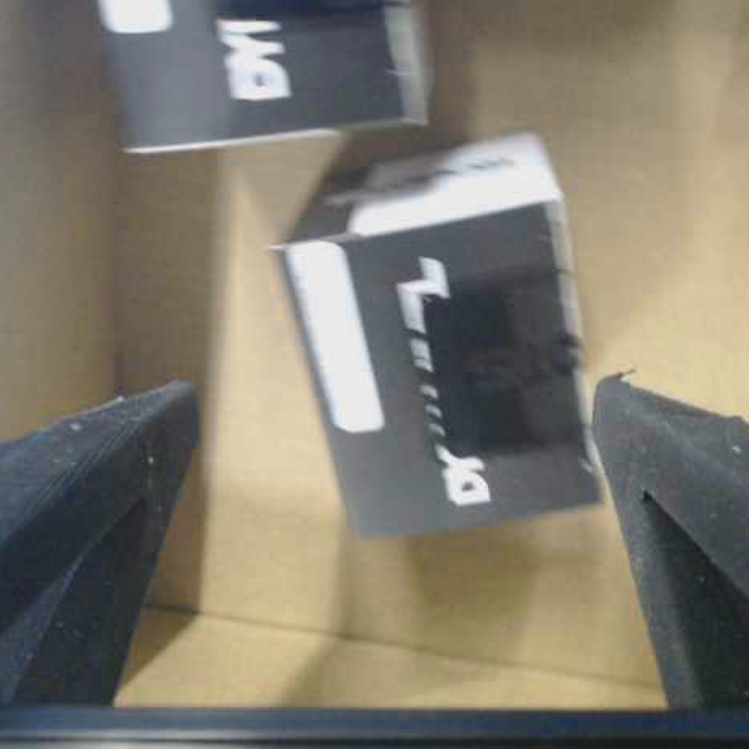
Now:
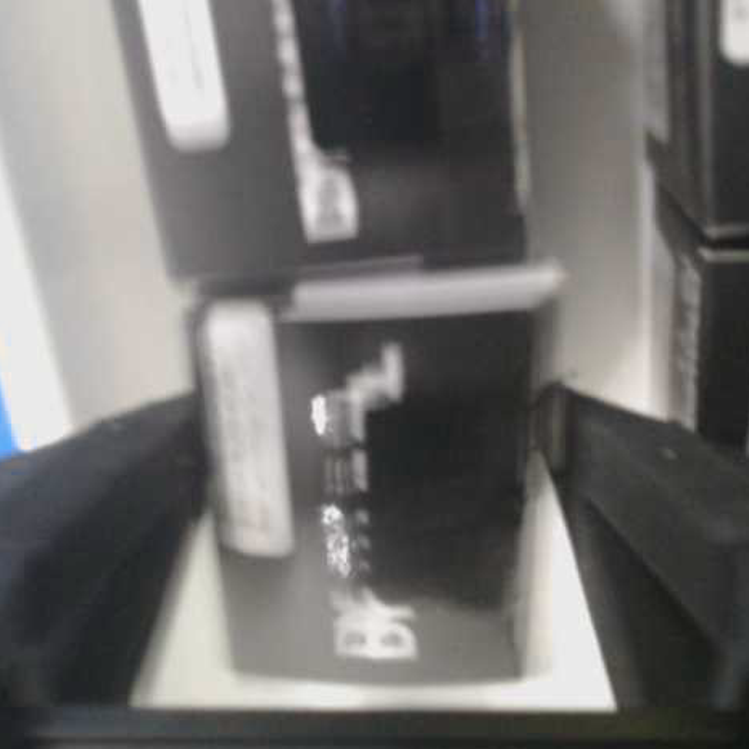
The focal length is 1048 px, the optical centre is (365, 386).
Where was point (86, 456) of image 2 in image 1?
on the gripper
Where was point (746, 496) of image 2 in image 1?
on the gripper
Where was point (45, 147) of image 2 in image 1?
out of view
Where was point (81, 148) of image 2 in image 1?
out of view
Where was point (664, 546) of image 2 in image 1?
on the gripper
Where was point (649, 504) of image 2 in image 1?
on the gripper
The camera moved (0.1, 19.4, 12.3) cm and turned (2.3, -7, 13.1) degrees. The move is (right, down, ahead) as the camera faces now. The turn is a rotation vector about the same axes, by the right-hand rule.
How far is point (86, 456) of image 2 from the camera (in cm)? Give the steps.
Same point in image 1: it moves with the camera, so can't triangulate
Depth by eye ≈ 11.4 cm
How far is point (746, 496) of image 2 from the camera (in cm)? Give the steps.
Same point in image 1: it moves with the camera, so can't triangulate
Depth by eye ≈ 10.2 cm
